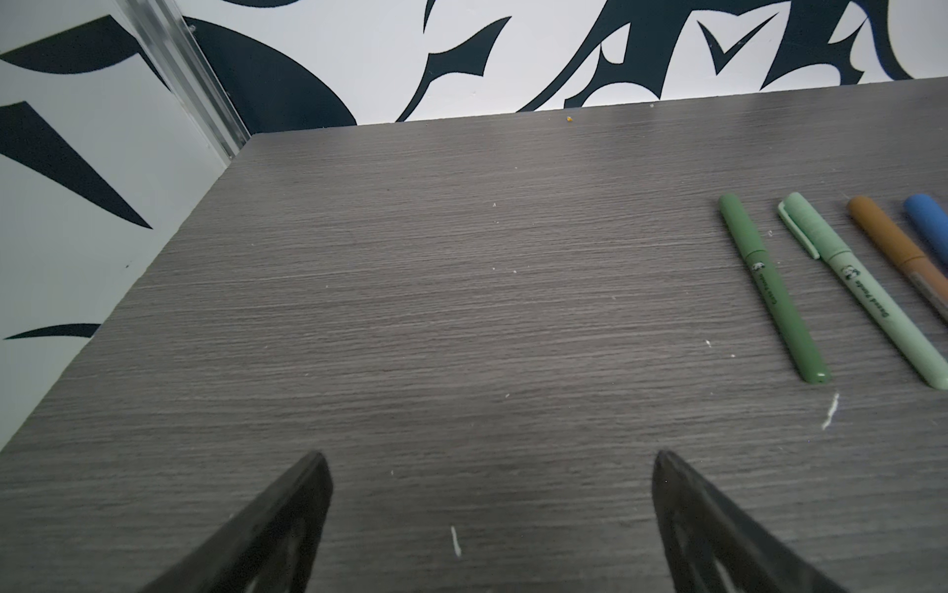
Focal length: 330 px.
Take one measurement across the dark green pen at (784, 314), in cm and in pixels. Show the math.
True size ≈ 13.6 cm
Edge pixels: (724, 195), (820, 383)
Apparent size = √((820 - 724)² + (383 - 195)²) = 211 px
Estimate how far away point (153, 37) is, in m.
0.33
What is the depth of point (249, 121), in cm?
41.8
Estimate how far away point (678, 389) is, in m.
0.17
